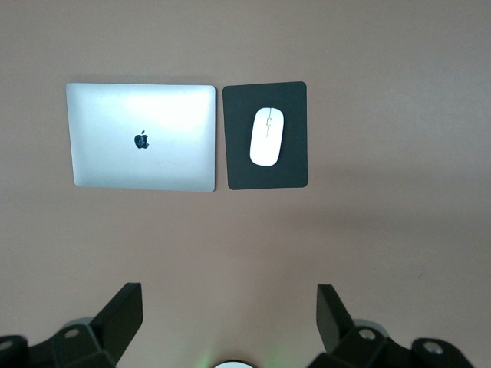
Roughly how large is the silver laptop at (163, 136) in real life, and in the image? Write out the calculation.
Real size: about 30.3 cm
Endpoints: (70, 135), (215, 138)
Apparent size = sqrt((215 - 70)^2 + (138 - 135)^2) = 145 px
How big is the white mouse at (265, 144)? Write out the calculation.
Real size: about 11.5 cm
Endpoints: (262, 166), (271, 107)
Apparent size = sqrt((271 - 262)^2 + (166 - 107)^2) = 60 px
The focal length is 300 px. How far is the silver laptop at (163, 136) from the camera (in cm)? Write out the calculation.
Distance = focal length * real size / apparent size = 300 * 30.3 / 145 = 62.7 cm
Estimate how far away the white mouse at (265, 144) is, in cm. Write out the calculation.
Distance = focal length * real size / apparent size = 300 * 11.5 / 60 = 57.5 cm
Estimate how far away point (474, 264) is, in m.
0.627
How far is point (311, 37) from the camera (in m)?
0.557
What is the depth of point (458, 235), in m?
0.616
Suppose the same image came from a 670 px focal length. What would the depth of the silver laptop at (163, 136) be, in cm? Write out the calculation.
Distance = focal length * real size / apparent size = 670 * 30.3 / 145 = 140.0 cm
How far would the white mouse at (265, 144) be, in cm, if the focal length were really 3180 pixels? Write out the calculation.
Distance = focal length * real size / apparent size = 3180 * 11.5 / 60 = 609.5 cm
